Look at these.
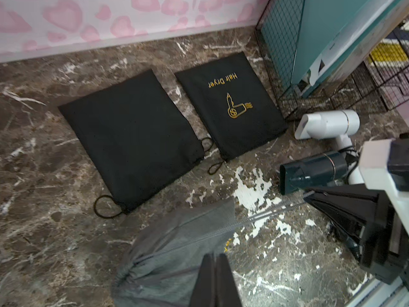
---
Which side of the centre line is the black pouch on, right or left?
left
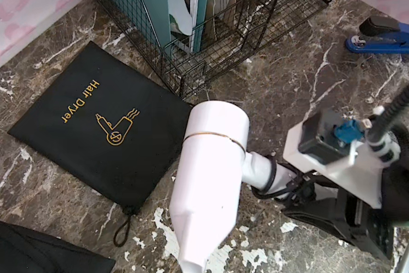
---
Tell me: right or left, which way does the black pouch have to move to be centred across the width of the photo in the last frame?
right
